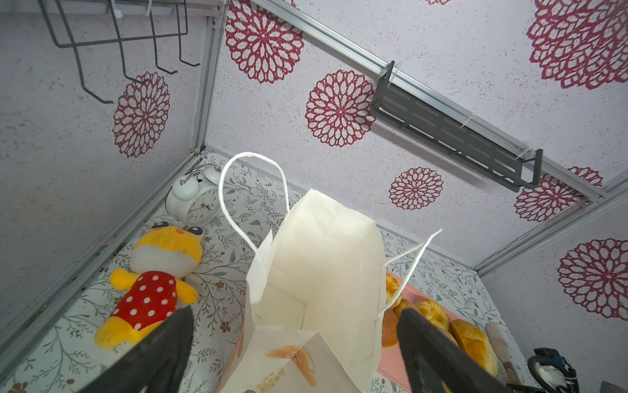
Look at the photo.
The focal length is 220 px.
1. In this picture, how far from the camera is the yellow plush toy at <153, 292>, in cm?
~33.8 cm
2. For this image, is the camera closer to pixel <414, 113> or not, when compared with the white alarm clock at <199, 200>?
No
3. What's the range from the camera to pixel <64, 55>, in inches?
~10.5 in
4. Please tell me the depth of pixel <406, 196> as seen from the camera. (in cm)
~79.1 cm
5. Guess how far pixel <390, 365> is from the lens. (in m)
~0.476 m
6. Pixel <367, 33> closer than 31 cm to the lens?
No
